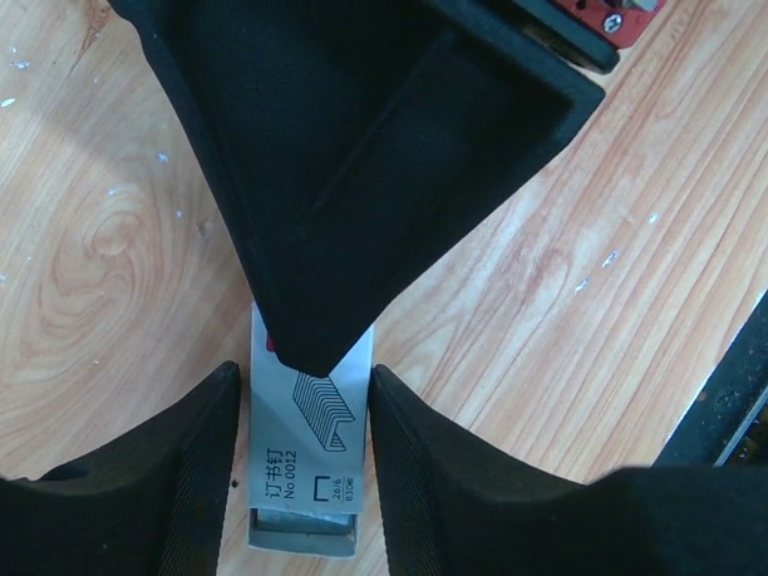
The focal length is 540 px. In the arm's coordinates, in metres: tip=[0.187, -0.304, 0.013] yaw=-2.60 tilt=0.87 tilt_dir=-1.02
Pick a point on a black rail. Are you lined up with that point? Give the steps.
Black rail: at (756, 364)
Where the gripper would land, going straight down: (303, 374)
Gap right in the image: about 0.134 m
Gap up in the image: about 0.004 m
Image right, in the arm's axes = (cos(yaw), sin(yaw)) = (cos(-2.60), sin(-2.60)) = (-0.857, -0.516)
Image up, in the arm's axes = (-sin(yaw), cos(yaw)) = (0.516, -0.857)
Move = gap right * image right + gap up * image up = 0.134 * (-0.857, -0.516) + 0.004 * (0.516, -0.857) = (-0.113, -0.073) m
Target = tip + move = (0.187, -0.304) + (-0.113, -0.073) = (0.074, -0.377) m
Distance to move = sqrt((-0.113)^2 + (-0.073)^2) = 0.135 m
Lined up (within 0.02 m)? 0.135 >= 0.02, so no
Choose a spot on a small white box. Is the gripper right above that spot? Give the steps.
Small white box: at (316, 464)
Where the gripper would land, going straight down: (303, 374)
Gap right in the image: about 0.005 m
Gap up in the image: about -0.021 m
Image right, in the arm's axes = (cos(yaw), sin(yaw)) = (cos(-2.60), sin(-2.60)) = (-0.857, -0.516)
Image up, in the arm's axes = (-sin(yaw), cos(yaw)) = (0.516, -0.857)
Move = gap right * image right + gap up * image up = 0.005 * (-0.857, -0.516) + (-0.021) * (0.516, -0.857) = (-0.015, 0.015) m
Target = tip + move = (0.187, -0.304) + (-0.015, 0.015) = (0.172, -0.289) m
Distance to move = sqrt((-0.015)^2 + 0.015^2) = 0.021 m
Lined up (within 0.02 m)? 0.021 >= 0.02, so no
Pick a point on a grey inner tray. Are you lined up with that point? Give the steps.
Grey inner tray: at (306, 533)
Where the gripper would land, going straight down: (303, 374)
Gap right in the image: about 0.002 m
Gap up in the image: about -0.045 m
Image right, in the arm's axes = (cos(yaw), sin(yaw)) = (cos(-2.60), sin(-2.60)) = (-0.857, -0.516)
Image up, in the arm's axes = (-sin(yaw), cos(yaw)) = (0.516, -0.857)
Move = gap right * image right + gap up * image up = 0.002 * (-0.857, -0.516) + (-0.045) * (0.516, -0.857) = (-0.025, 0.038) m
Target = tip + move = (0.187, -0.304) + (-0.025, 0.038) = (0.162, -0.266) m
Distance to move = sqrt((-0.025)^2 + 0.038^2) = 0.045 m
Lined up (within 0.02 m)? 0.045 >= 0.02, so no
